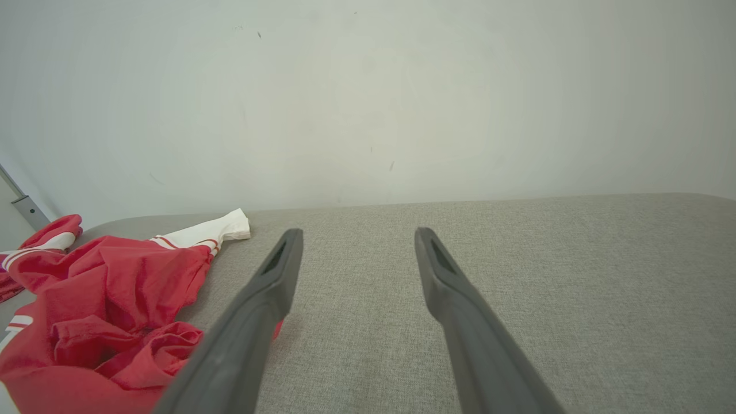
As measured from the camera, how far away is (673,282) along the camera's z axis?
0.661ft

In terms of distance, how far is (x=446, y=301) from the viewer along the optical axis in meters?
0.077

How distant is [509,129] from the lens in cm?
43.9

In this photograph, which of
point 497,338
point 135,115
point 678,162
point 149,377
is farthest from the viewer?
point 135,115

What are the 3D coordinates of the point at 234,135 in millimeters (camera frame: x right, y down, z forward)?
(-258, -134, 549)

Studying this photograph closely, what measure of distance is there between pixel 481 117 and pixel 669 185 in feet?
1.037

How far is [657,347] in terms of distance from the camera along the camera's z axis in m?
0.164

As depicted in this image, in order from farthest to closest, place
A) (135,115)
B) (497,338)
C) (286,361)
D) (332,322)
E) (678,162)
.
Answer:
(135,115) > (678,162) > (332,322) > (286,361) > (497,338)

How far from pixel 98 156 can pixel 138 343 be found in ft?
2.301

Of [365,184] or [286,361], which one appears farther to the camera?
[365,184]

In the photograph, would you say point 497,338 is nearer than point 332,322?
Yes

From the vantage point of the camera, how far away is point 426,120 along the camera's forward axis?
45.9 centimetres

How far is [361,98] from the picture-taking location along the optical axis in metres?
0.464

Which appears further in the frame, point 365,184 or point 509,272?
point 365,184

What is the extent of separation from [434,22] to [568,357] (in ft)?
1.359

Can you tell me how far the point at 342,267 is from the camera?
0.273 metres

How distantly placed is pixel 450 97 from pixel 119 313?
46.3cm

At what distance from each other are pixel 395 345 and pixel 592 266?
0.176 meters

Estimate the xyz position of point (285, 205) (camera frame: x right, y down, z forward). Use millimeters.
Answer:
(-174, 2, 606)

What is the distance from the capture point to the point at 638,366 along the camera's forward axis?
0.516 ft

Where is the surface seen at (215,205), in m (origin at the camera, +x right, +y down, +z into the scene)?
(-0.350, 0.002, 0.651)

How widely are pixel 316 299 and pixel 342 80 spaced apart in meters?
0.355

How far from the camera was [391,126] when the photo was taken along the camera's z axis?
1.561 feet
